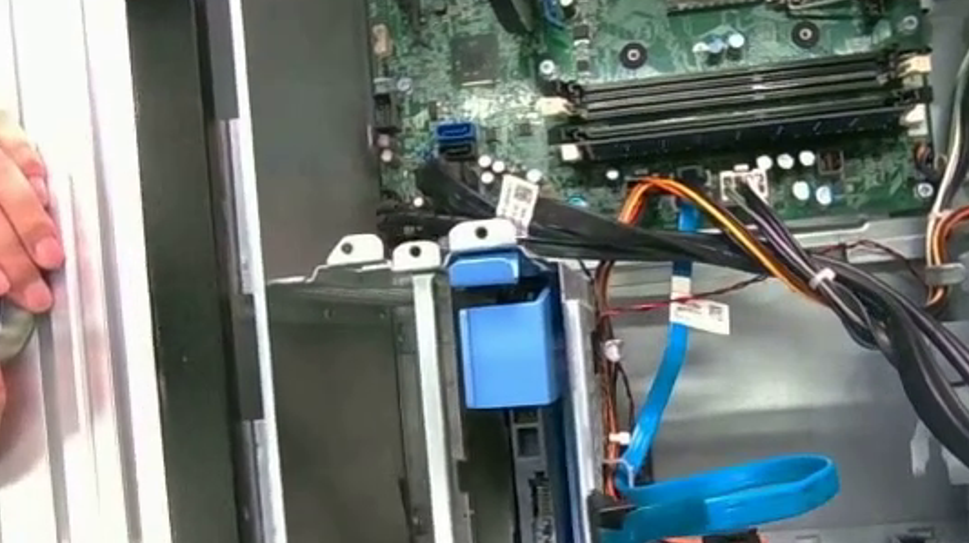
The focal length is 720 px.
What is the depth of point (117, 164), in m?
0.369
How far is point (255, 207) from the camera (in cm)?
18.0
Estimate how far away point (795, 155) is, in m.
0.312
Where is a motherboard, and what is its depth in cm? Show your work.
Pixel: (586, 40)
Edges: (373, 52), (924, 52)
Size in pixels = 924 - 373 = 551 px
True size ≈ 24.2 cm
Distance from the camera = focal length * true size / size in pixels = 720 * 24.2 / 551 = 31.6 cm
